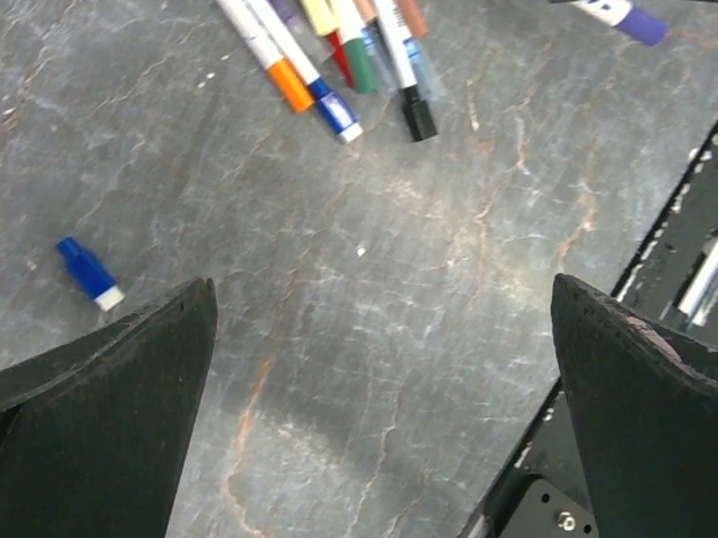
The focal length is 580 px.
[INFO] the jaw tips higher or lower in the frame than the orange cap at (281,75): lower
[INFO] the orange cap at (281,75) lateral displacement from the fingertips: left 2.2 inches
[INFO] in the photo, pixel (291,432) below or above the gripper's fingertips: below
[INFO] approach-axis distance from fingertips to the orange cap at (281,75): 7.5 inches
